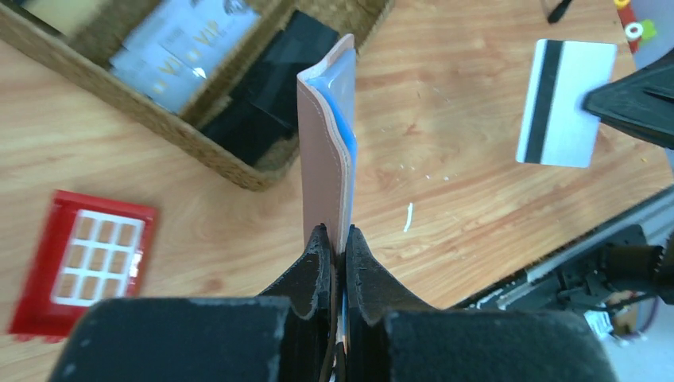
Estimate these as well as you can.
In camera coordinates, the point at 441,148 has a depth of 0.41 meters.
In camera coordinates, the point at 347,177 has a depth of 0.11 meters.
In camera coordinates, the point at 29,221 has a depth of 0.25 meters.
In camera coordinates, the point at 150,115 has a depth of 0.25 meters.
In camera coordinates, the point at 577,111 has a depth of 0.24 meters.
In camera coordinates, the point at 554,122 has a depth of 0.24 meters.
